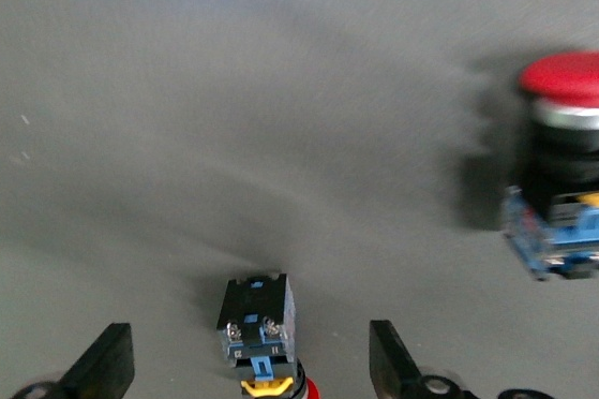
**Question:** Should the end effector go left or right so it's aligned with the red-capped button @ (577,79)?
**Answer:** From what I can see, right.

